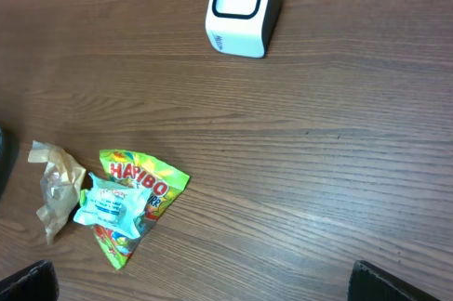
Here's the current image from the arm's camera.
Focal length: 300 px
**Question:** Given the gripper's current pointing direction, how far ahead of the fingertips is the packet at (113, 205)?
**Answer:** Approx. 29.1 centimeters.

**Question:** Could you tell me how far to the left or right the packet at (113, 205) is from the fingers?
**Answer:** 12.5 centimeters left.

